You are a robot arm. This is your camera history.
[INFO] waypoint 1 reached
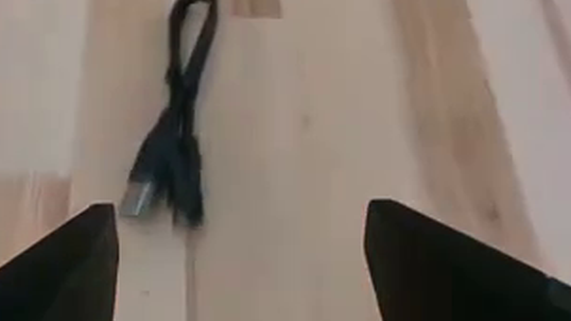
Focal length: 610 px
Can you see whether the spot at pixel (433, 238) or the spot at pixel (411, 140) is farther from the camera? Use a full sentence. In terms of distance to the camera, between the spot at pixel (433, 238) and the spot at pixel (411, 140) the larger belongs to the spot at pixel (411, 140).
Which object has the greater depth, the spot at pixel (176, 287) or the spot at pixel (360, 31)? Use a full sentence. Of the spot at pixel (176, 287) and the spot at pixel (360, 31), the camera is farther from the spot at pixel (360, 31).
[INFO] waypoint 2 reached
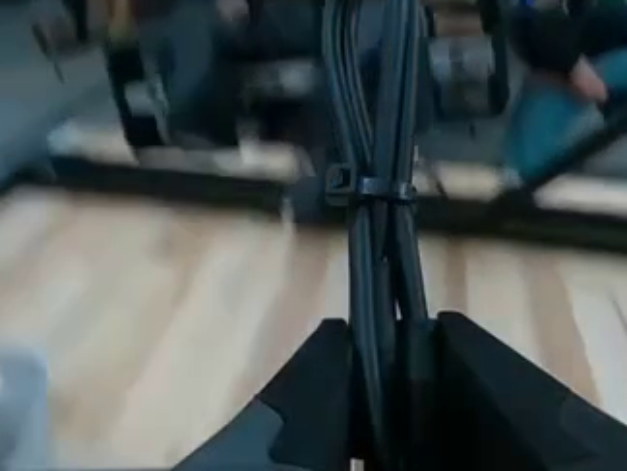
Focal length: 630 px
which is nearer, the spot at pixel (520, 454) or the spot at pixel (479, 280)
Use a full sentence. The spot at pixel (520, 454) and the spot at pixel (479, 280) differ in depth, and the closer of them is the spot at pixel (520, 454).
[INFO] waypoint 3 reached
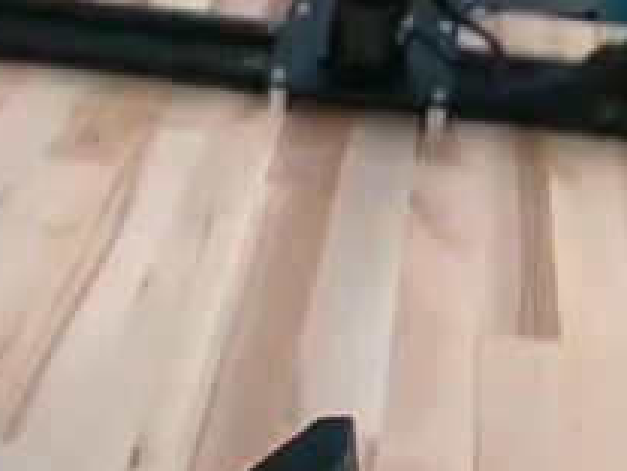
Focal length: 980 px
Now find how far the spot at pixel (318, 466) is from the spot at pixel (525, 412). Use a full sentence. distance from the spot at pixel (525, 412) to the spot at pixel (318, 466) is roughly 38.5 centimetres
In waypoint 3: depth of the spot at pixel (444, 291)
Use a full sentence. The spot at pixel (444, 291) has a depth from the camera of 52.6 centimetres.
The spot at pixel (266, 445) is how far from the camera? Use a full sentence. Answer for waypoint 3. From the lens, the spot at pixel (266, 445) is about 43.4 centimetres away.
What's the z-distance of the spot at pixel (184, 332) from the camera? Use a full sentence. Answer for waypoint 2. In camera coordinates, the spot at pixel (184, 332) has a depth of 49.8 centimetres.
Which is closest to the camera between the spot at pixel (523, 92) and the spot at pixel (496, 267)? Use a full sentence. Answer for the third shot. Between the spot at pixel (496, 267) and the spot at pixel (523, 92), the nearer to the camera turns out to be the spot at pixel (496, 267).
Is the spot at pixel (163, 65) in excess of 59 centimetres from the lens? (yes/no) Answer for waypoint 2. no
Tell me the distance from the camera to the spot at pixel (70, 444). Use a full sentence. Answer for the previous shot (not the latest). The z-distance from the camera to the spot at pixel (70, 444) is 39.7 centimetres.
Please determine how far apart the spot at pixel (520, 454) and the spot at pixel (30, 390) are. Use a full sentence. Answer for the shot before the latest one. The spot at pixel (30, 390) lies at a distance from the spot at pixel (520, 454) of about 32.8 centimetres.
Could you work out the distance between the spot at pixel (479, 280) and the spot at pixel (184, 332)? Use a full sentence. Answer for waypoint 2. The actual distance between the spot at pixel (479, 280) and the spot at pixel (184, 332) is close to 27.1 centimetres.
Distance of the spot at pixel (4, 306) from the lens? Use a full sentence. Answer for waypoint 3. The camera is separated from the spot at pixel (4, 306) by 49.9 centimetres.
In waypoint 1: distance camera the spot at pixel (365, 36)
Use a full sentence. The camera sees the spot at pixel (365, 36) at a depth of 28.0 centimetres.
